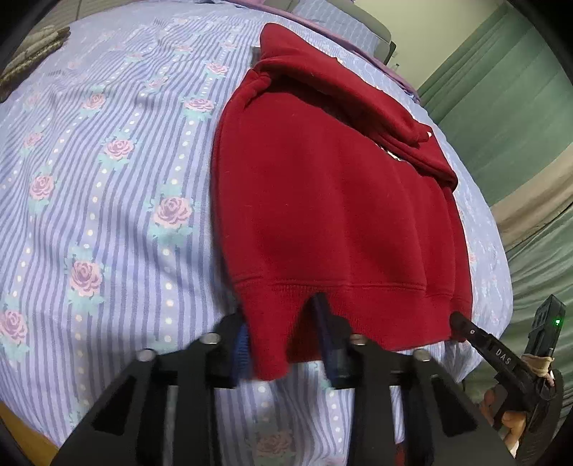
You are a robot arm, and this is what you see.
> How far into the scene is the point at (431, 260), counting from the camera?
around 6.8 inches
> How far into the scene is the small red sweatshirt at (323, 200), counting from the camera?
around 5.0 inches
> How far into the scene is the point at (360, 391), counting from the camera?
around 2.1 inches
